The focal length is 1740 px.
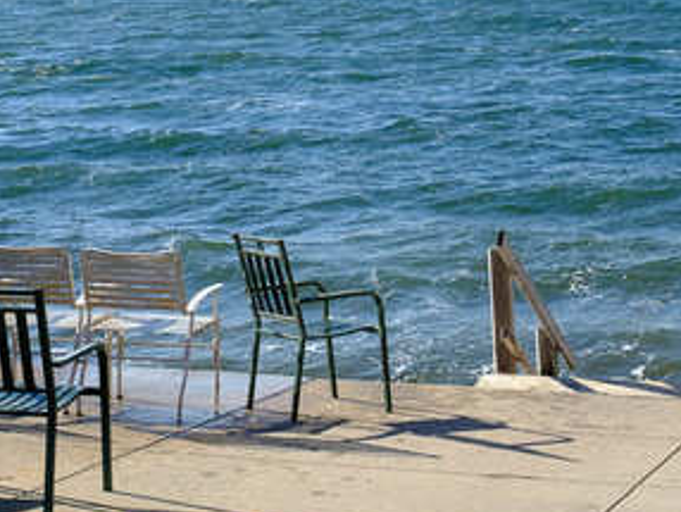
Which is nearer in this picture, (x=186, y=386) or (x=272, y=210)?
(x=186, y=386)

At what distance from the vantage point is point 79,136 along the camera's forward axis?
114 ft

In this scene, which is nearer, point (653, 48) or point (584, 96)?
point (584, 96)

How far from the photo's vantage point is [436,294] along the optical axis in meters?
19.8

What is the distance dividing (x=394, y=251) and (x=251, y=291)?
1283cm

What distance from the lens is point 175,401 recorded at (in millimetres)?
9810

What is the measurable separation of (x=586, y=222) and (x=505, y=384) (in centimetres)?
1422

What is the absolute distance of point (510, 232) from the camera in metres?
23.7

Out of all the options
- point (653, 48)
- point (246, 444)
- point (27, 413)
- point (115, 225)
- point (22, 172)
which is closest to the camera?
point (27, 413)

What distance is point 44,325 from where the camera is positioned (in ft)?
23.4

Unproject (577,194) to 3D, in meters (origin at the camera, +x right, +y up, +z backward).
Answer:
(3.61, 0.94, -26.30)

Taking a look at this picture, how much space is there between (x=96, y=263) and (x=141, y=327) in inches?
77.3

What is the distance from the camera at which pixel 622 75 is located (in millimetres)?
43591

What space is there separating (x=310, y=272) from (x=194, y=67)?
27.2m

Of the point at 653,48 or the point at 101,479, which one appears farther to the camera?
the point at 653,48

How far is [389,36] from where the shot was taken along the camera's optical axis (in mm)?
56472

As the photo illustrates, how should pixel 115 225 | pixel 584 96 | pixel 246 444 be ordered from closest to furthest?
pixel 246 444, pixel 115 225, pixel 584 96

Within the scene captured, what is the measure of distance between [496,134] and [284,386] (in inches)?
929

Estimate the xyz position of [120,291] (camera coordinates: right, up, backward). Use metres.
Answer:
(-1.23, -0.20, -9.91)

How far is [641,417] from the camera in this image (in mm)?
9031

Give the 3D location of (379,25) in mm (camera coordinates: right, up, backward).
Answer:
(1368, 8073, -60495)

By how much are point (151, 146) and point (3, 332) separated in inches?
1030

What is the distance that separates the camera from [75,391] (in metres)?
7.65
